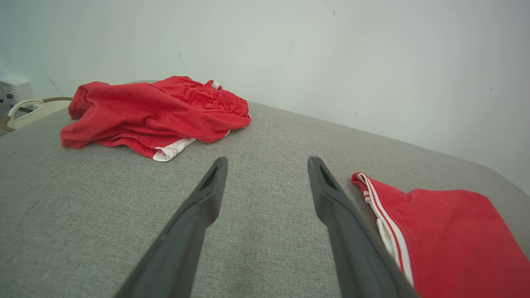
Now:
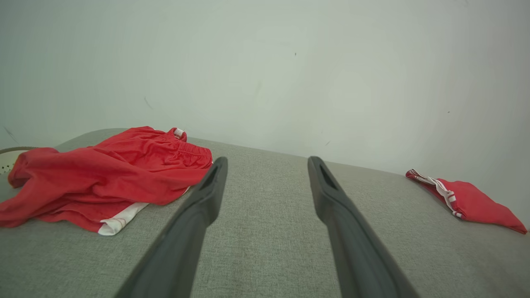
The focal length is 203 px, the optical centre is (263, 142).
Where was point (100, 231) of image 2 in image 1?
[154, 158]
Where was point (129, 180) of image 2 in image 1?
[179, 116]
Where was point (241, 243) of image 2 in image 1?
[279, 181]
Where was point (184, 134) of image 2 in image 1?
[219, 87]
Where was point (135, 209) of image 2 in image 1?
[183, 143]
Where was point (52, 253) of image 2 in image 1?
[114, 171]
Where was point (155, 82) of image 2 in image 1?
[189, 38]
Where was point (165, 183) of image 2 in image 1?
[210, 122]
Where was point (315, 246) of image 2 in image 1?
[347, 193]
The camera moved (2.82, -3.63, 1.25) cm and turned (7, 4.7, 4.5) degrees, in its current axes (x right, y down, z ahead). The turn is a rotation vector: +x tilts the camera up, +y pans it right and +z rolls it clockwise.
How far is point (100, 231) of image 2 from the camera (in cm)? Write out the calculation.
Same point in image 1: (154, 158)
Lens distortion: too large to triangulate
Depth by eye ≈ 19.7 cm
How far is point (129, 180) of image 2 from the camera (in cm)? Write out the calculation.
Same point in image 1: (179, 116)
Lens distortion: small
Corrected for the turn = (179, 116) rotated by (-7, -4.7, -4.5) degrees = (158, 148)
Parallax in y = 148 − 180 = -32 px
Pixels from centre = 148 − 142 = 6 px
Depth = (focal length × move down − pixels from centre × move ahead) / parallax = (203 × (-3.63) − 6 × 1.25) / (-32) = (-736.89 − 7.5) / (-32) = -744.39 / (-32) = 23.3 cm
